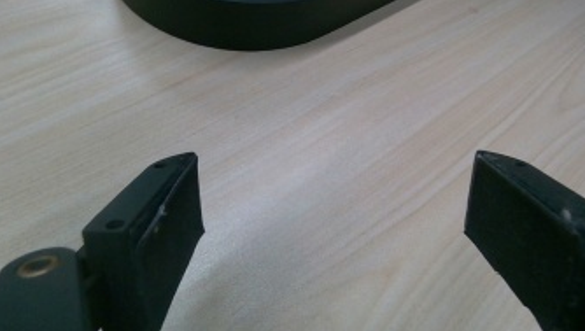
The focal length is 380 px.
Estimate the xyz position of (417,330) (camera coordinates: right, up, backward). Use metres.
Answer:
(0.045, -0.059, -0.138)

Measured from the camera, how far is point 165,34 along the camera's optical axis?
0.188 meters

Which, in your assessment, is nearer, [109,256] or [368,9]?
[109,256]

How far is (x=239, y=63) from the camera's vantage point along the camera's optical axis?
18.6 cm

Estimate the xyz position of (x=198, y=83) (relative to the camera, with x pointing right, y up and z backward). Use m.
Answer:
(-0.044, 0.039, -0.177)

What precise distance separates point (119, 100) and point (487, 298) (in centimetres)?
17.2

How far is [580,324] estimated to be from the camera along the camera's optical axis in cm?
6.7

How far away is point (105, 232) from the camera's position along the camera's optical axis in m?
0.065

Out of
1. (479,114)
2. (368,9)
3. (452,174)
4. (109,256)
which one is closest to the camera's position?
(109,256)

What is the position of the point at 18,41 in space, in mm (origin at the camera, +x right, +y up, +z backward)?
(-126, 57, -173)

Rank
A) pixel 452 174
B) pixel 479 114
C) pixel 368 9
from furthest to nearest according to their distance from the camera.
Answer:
1. pixel 368 9
2. pixel 479 114
3. pixel 452 174

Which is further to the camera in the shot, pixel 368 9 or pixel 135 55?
pixel 368 9

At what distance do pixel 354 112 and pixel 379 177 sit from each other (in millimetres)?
35

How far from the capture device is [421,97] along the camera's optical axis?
193 millimetres

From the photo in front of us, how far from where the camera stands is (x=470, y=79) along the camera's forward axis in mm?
204

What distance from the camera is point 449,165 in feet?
0.573

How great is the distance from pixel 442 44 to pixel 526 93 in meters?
0.053

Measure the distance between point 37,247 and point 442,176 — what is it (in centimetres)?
16.2

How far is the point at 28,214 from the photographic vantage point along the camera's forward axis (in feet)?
0.453

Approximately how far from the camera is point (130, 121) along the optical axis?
163mm

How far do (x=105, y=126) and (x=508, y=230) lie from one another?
15.1 centimetres

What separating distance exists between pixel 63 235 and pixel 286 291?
82 millimetres
